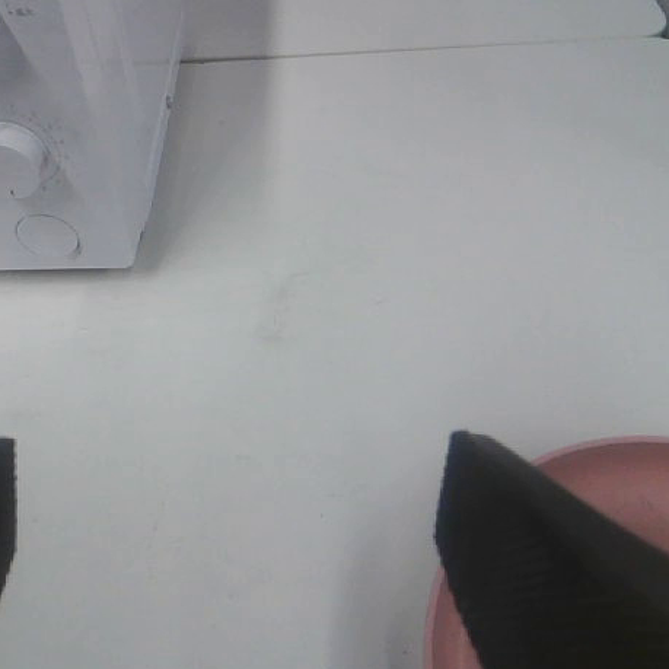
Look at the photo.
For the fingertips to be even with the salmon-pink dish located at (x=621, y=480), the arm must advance 7 inches.
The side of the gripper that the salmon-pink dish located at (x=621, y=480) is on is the right.
